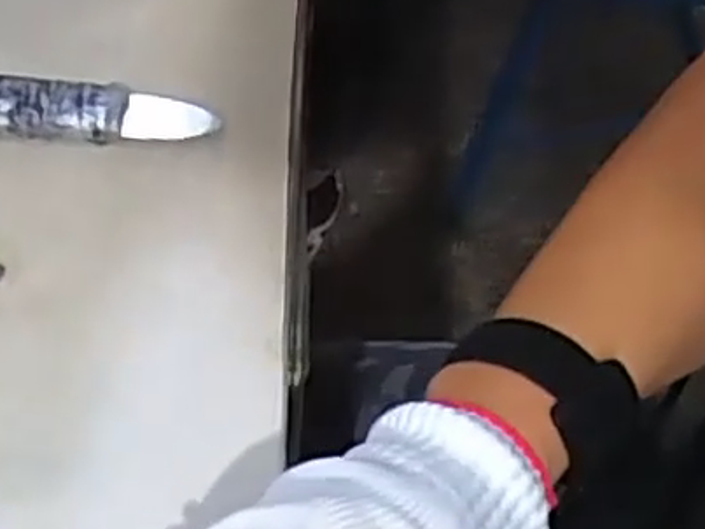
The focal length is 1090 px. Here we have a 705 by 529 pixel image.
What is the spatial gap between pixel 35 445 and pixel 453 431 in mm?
164

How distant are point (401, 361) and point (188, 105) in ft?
0.71

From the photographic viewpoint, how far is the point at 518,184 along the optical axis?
1.30 metres

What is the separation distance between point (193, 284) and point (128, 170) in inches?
2.35

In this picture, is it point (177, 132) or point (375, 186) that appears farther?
point (375, 186)

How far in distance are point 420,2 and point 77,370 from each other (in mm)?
537

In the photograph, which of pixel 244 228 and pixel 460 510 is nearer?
pixel 460 510

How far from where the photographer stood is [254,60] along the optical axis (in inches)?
19.26

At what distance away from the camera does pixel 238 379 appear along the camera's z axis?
0.43m

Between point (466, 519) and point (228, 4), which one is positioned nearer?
point (466, 519)

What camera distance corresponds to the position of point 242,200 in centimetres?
46.4

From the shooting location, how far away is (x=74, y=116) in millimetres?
463

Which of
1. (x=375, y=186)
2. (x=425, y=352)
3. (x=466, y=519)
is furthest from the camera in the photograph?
(x=375, y=186)

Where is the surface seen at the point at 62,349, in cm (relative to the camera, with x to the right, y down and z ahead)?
(-11.5, 3.4, 43.1)

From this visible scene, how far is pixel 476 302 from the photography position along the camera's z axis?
1.27m

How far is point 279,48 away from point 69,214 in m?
0.12

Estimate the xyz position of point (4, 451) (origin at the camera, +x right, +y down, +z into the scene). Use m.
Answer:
(-0.131, 0.070, 0.411)

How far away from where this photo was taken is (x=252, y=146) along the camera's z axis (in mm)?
475

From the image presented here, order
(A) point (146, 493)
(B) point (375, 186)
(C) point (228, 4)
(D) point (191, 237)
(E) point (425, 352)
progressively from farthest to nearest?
(B) point (375, 186), (E) point (425, 352), (C) point (228, 4), (D) point (191, 237), (A) point (146, 493)

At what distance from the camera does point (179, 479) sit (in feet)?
1.36

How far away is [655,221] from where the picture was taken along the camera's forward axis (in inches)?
15.28

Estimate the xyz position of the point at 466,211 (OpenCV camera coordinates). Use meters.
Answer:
(0.134, -0.063, 1.294)

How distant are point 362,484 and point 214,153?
191mm
